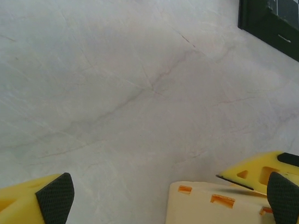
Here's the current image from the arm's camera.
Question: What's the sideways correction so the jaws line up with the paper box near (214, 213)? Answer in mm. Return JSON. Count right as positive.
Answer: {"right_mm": 26}

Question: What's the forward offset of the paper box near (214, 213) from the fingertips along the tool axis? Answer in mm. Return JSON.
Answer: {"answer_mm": 13}

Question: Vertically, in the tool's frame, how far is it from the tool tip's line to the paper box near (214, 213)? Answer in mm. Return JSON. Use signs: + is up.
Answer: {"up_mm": -36}

